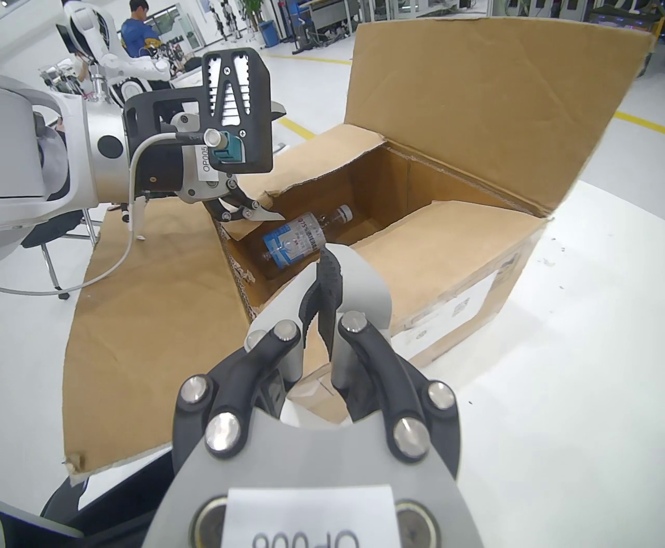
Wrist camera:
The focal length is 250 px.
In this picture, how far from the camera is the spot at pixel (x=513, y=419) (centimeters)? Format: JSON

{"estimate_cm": 23.3}

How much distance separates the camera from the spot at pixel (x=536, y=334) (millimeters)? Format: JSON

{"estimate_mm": 271}

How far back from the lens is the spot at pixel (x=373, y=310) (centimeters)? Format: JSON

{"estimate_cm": 9.3}

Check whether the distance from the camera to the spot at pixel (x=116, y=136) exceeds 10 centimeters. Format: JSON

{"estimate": true}

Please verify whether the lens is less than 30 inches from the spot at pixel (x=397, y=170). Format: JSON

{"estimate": true}

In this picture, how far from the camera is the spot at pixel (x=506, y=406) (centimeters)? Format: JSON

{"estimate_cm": 24.1}

